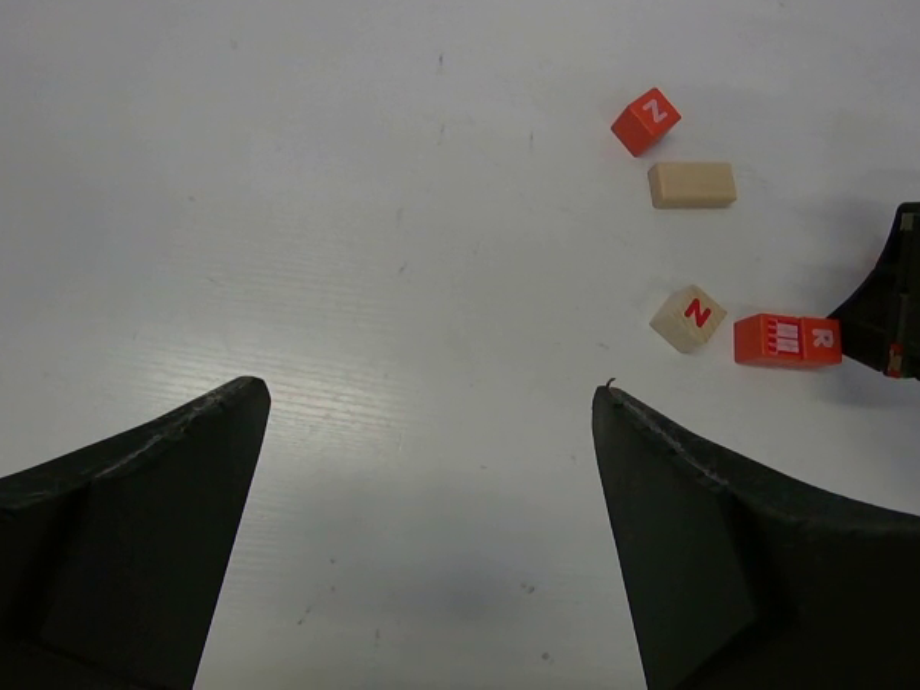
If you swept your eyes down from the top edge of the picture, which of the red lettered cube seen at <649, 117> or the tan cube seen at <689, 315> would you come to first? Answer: the red lettered cube
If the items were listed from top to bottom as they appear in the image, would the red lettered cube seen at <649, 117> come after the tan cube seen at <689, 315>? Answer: no
